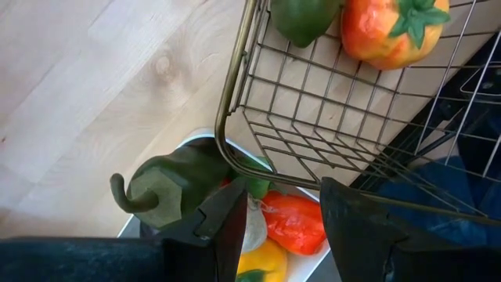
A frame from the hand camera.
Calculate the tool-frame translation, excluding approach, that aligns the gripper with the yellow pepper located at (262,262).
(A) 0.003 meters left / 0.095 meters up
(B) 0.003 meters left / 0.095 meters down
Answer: B
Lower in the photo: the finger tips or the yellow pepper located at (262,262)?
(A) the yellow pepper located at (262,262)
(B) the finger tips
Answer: A
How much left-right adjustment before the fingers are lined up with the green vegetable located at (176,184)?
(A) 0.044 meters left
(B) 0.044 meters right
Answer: A
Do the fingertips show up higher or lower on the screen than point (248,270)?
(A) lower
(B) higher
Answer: B
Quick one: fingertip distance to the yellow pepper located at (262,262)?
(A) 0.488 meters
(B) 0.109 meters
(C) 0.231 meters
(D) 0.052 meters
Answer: B
